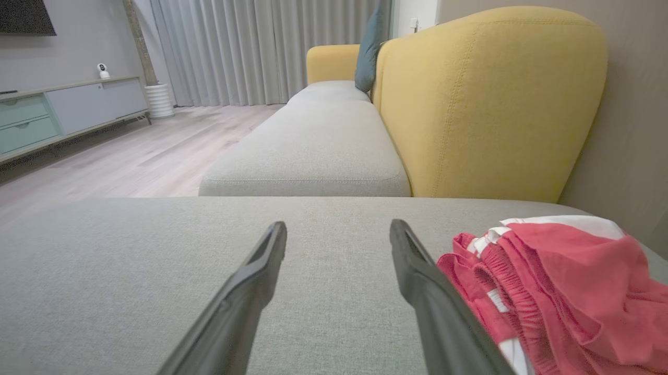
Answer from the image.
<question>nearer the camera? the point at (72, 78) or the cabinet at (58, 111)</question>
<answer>The cabinet at (58, 111).</answer>
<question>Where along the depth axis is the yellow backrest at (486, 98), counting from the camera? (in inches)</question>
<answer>~18.1 inches.</answer>
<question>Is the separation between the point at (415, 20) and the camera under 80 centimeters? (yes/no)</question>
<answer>No.</answer>
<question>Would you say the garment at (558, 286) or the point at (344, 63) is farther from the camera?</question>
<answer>The point at (344, 63).</answer>
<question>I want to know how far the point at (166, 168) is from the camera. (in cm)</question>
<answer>~164.5 centimeters.</answer>
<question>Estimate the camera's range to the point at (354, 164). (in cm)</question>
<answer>~65.9 centimeters.</answer>
